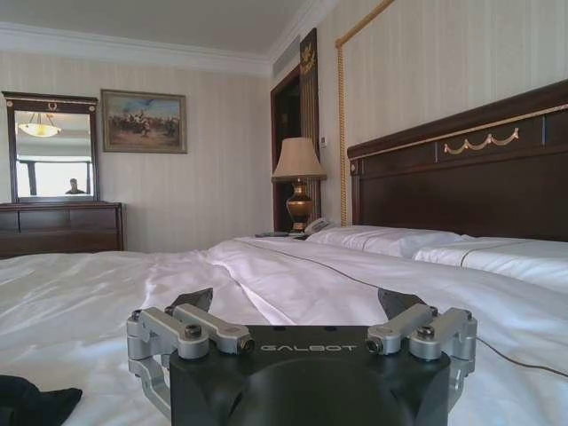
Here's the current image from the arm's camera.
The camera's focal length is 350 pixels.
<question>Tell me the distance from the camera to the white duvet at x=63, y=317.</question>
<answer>65.9 cm</answer>
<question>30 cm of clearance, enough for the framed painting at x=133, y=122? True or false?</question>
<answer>false</answer>
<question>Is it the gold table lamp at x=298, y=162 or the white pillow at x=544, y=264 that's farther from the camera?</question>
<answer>the gold table lamp</answer>
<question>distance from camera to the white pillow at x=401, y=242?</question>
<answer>136.9 cm</answer>
